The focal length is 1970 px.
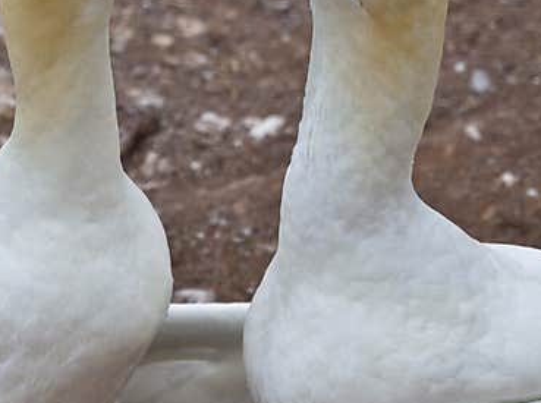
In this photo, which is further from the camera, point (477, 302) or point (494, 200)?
point (494, 200)

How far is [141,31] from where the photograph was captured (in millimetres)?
6616

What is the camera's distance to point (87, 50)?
149 inches

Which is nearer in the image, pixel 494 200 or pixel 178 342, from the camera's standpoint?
pixel 178 342

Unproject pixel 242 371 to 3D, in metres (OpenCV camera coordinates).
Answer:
(-0.06, 0.38, 4.43)

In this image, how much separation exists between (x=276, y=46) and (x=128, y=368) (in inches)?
105

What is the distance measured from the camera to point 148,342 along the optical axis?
4.04 meters

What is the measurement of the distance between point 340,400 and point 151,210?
0.63 meters

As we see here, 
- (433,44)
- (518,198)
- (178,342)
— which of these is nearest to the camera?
(433,44)

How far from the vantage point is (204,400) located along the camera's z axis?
4.49 m

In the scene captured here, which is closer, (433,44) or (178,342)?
(433,44)

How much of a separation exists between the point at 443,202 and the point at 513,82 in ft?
2.27

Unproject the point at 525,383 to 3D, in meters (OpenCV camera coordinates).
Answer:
(0.48, 0.34, 3.73)

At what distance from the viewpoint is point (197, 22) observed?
21.9ft

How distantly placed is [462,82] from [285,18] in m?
0.71

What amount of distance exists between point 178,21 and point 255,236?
1.25 m

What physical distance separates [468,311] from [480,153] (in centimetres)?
226

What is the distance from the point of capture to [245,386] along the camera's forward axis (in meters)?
4.47

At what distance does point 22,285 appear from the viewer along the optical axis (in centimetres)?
388

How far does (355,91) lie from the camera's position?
3661mm

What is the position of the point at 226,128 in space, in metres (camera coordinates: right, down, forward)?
(-0.14, -0.23, 6.19)

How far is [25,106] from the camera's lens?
3839 millimetres

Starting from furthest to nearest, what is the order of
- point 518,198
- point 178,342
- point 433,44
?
point 518,198
point 178,342
point 433,44
